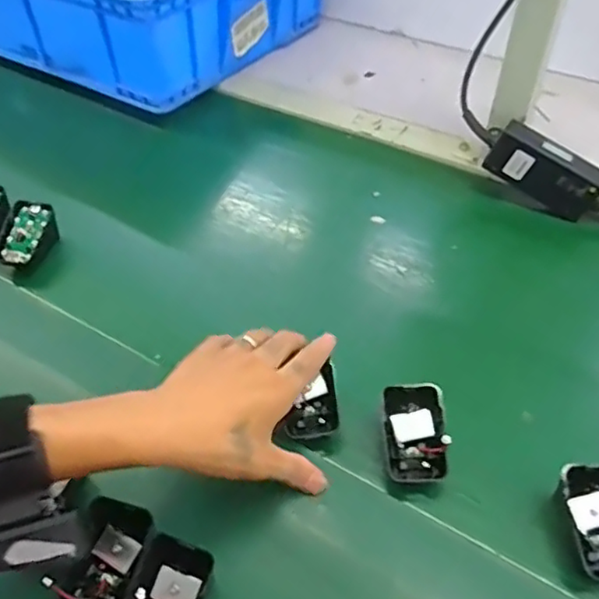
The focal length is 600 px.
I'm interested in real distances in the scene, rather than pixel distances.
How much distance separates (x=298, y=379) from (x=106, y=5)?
544mm

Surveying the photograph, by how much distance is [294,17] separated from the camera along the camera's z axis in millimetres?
918

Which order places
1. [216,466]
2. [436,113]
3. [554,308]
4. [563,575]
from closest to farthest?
[216,466], [563,575], [554,308], [436,113]

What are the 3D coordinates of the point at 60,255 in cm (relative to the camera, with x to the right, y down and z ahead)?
(-23.8, -4.4, 59.7)

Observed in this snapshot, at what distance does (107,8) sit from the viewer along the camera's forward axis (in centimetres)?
71.1

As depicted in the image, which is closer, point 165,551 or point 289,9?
point 165,551

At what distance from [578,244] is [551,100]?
23.2 cm

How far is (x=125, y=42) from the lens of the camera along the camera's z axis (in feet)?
2.431

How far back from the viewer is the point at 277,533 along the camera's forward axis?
413 mm

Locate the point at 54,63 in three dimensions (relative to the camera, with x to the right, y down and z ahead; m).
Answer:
(-0.339, -0.327, 0.838)

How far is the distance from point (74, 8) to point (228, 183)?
0.285 metres

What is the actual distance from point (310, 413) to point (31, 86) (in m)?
0.762

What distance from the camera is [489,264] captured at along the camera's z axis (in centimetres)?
68.8

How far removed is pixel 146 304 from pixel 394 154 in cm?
39.4

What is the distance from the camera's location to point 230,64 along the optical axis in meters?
0.841

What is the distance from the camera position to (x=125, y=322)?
85.5cm

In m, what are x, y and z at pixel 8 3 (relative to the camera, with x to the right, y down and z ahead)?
(-0.389, -0.396, 0.811)

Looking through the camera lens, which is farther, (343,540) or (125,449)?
(343,540)

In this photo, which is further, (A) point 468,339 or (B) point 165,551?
(A) point 468,339

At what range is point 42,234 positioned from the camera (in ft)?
1.954

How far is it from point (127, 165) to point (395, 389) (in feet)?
1.915

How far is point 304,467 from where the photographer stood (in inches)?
16.16

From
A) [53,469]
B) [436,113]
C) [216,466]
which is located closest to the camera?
[53,469]
